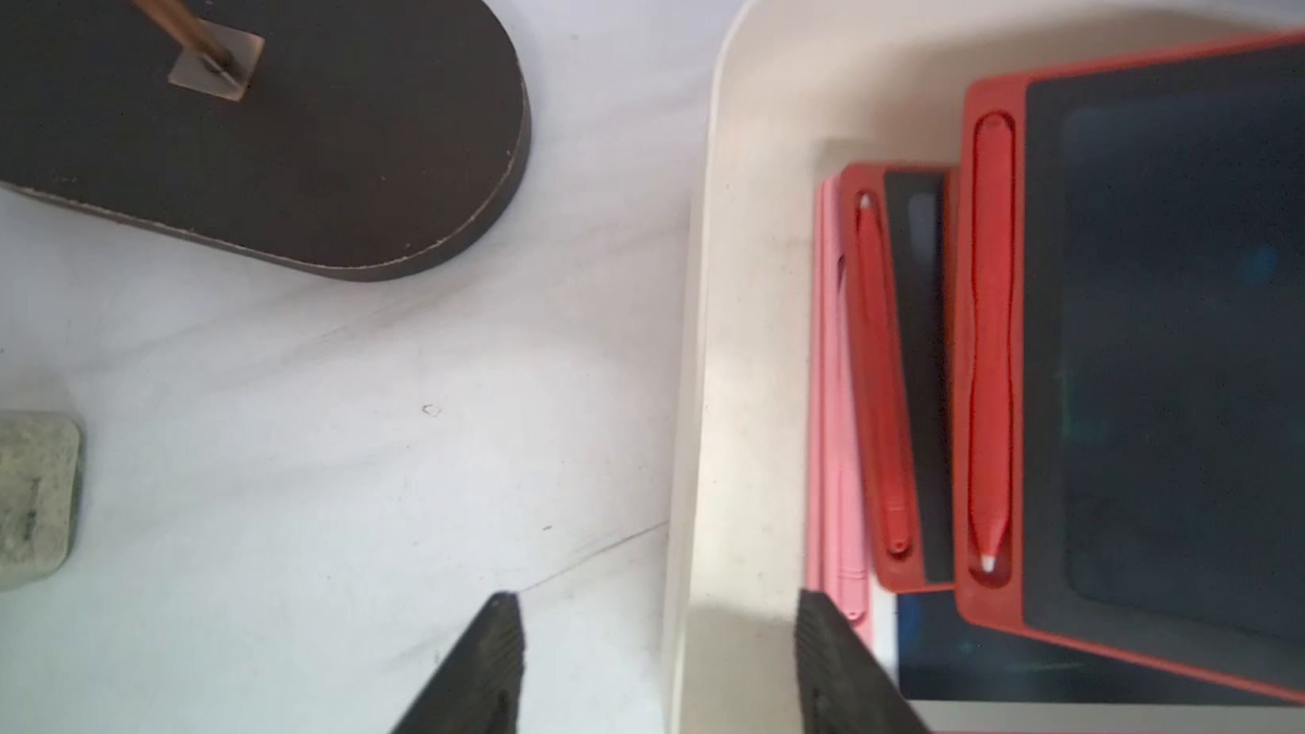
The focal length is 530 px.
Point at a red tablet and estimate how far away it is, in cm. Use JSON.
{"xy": [1167, 349], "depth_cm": 12.7}
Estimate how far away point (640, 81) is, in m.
0.222
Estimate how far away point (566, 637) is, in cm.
18.4
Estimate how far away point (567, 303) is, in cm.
20.4
